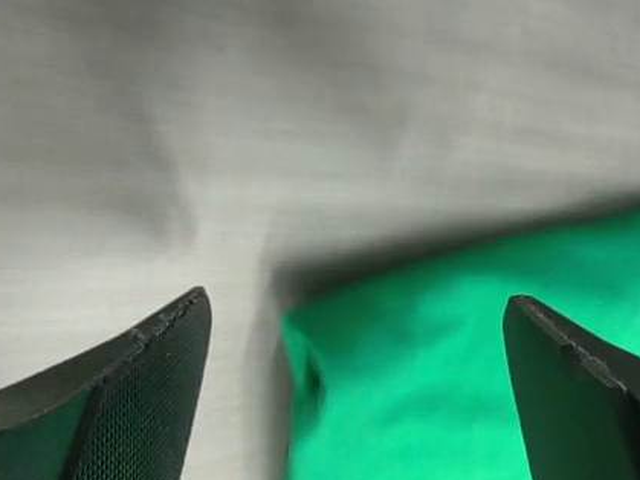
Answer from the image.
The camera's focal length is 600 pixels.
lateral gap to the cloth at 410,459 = right 1.7 centimetres
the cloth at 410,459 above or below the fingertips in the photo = below
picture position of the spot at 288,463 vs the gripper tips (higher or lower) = lower
